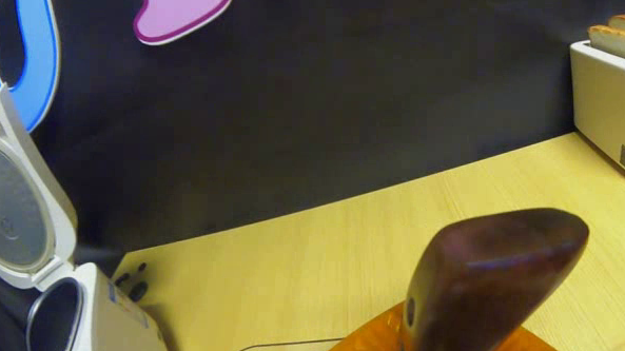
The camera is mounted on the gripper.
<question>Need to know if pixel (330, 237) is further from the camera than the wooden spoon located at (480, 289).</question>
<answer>yep</answer>
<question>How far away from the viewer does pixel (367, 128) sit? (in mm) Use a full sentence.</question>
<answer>Relative to the camera, pixel (367, 128) sits at a depth of 418 mm.</answer>
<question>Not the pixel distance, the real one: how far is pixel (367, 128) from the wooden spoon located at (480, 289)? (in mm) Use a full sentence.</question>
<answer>The segment joining pixel (367, 128) and the wooden spoon located at (480, 289) has a length of 376 mm.</answer>
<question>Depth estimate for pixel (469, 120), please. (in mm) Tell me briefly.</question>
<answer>The depth at pixel (469, 120) is 411 mm.</answer>
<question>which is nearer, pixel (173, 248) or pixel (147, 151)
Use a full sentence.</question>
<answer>Comparing how far pixel (173, 248) and pixel (147, 151) are from the camera, the nearer is pixel (147, 151).</answer>
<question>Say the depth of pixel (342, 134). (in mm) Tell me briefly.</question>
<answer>Along the camera's viewing axis, pixel (342, 134) is 423 mm out.</answer>
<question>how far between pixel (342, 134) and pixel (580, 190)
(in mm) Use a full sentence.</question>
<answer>A straight line from pixel (342, 134) to pixel (580, 190) would be 314 mm long.</answer>
